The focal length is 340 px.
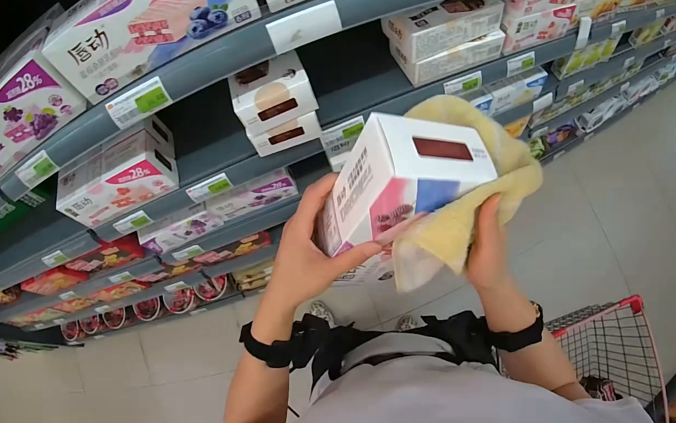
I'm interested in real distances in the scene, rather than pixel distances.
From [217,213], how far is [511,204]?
1.994ft

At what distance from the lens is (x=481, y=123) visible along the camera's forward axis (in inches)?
11.15

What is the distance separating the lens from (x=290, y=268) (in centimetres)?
31.8

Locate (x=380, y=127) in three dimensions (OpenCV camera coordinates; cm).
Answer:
(3.2, -6.1, 24.1)

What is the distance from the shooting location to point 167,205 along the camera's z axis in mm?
558

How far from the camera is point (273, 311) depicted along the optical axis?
0.327 m

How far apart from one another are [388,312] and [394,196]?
3.586ft

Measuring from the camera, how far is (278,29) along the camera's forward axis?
0.322 m

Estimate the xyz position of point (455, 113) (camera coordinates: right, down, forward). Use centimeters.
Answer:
(11.1, -9.0, 29.7)

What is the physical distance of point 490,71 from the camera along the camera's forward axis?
1.811ft

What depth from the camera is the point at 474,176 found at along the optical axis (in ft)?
0.819

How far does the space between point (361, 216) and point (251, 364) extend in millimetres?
213

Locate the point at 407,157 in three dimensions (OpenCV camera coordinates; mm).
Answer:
(49, -38, 232)

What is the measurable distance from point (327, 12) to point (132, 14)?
0.677 ft

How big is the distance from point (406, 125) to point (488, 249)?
131 millimetres

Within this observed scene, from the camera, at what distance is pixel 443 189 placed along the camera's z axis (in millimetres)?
244

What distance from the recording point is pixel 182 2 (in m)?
0.254
